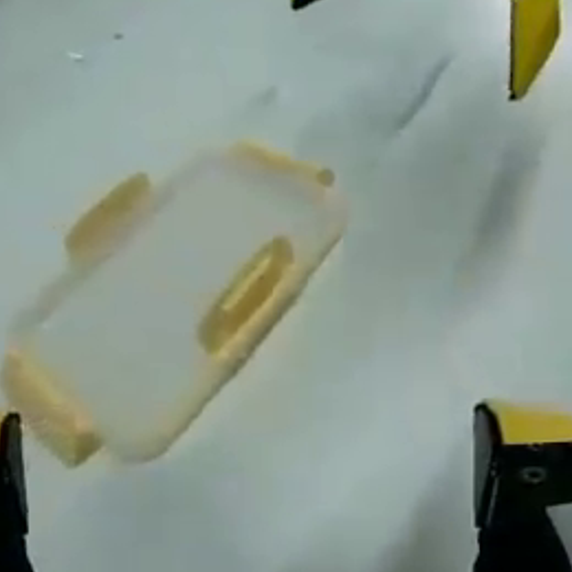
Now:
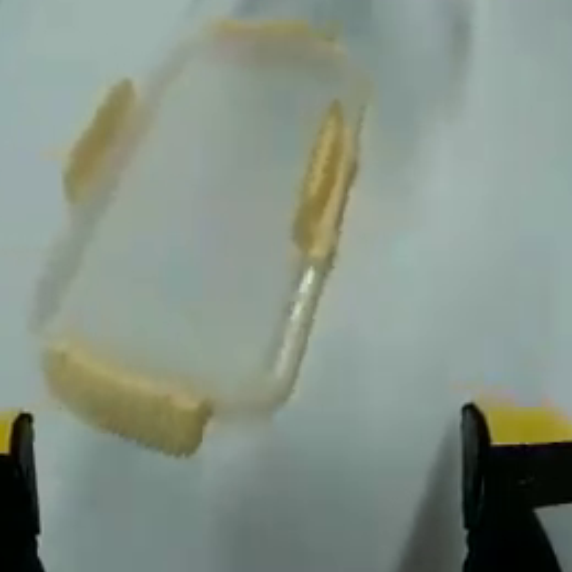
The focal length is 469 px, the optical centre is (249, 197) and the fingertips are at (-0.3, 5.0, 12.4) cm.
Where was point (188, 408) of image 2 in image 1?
[82, 432]
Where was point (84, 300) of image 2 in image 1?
[51, 330]
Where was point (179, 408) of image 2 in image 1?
[77, 429]
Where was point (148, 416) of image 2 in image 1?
[57, 427]
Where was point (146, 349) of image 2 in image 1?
[77, 381]
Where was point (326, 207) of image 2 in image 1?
[245, 323]
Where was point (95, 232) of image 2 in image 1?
[77, 289]
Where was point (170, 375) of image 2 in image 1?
[80, 403]
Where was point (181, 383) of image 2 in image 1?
[85, 413]
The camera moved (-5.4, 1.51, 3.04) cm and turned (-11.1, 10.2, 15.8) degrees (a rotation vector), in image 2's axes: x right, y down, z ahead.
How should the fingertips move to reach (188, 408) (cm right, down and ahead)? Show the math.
Same point in image 1: (82, 432)
Lens distortion: too large to triangulate
Depth by eye ≈ 13.4 cm
Right of the camera ≈ -1.9 cm
Down from the camera ≈ 6.5 cm
From the fingertips = (right, down, depth) - fingertips = (-1.9, 6.5, 13.4) - (-0.3, 5.0, 12.4) = (-1.6, 1.5, 1.0) cm
Between the fingers? maybe
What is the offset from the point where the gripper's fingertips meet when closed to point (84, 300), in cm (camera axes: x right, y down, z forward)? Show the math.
Same point in image 1: (51, 330)
Lens distortion: too large to triangulate
Depth by eye ≈ 17.6 cm
Right of the camera ≈ -6.6 cm
Down from the camera ≈ 4.1 cm
From the fingertips = (right, down, depth) - fingertips = (-6.6, 4.1, 17.6) - (-0.3, 5.0, 12.4) = (-6.3, -0.9, 5.2) cm
Between the fingers? no
